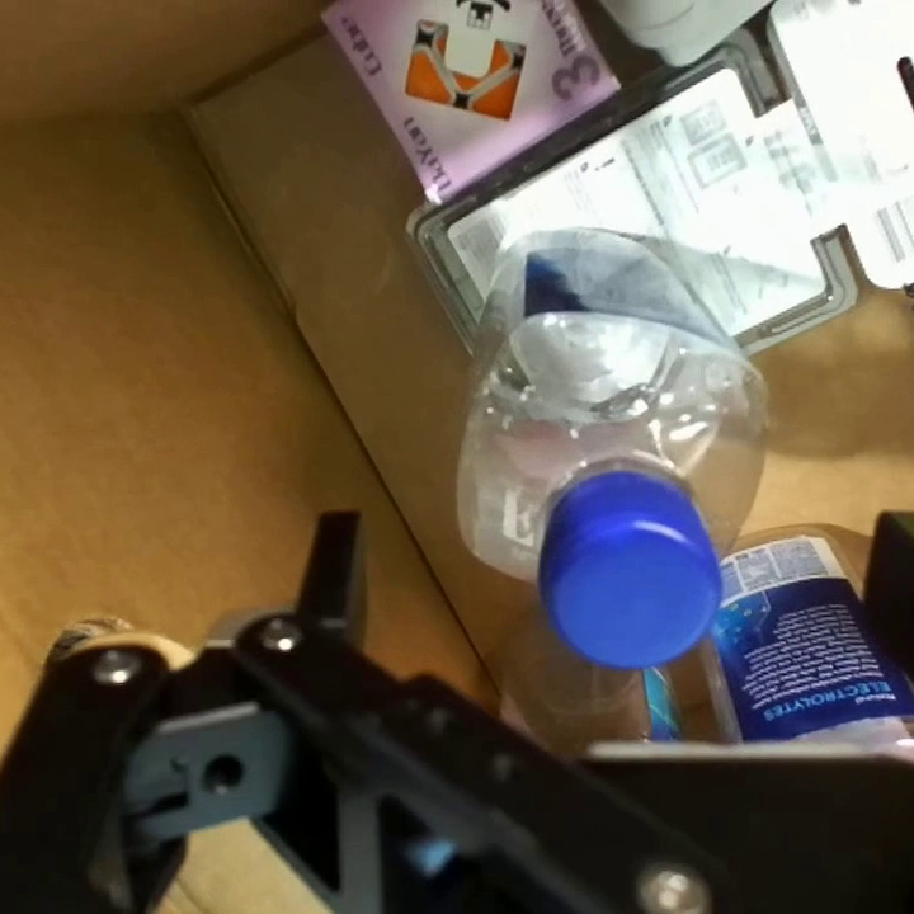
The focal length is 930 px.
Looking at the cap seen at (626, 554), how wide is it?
Around 29 millimetres.

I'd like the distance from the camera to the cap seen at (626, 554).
Around 151 millimetres.

